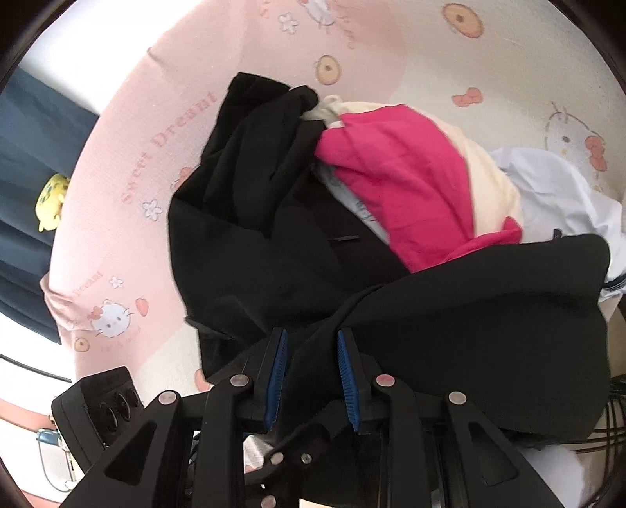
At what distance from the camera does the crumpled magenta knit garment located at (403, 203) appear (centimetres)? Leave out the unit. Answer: 22.0
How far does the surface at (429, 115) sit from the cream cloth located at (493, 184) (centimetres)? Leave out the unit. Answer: 12.2
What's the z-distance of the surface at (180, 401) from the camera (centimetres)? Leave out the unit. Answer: 6.1
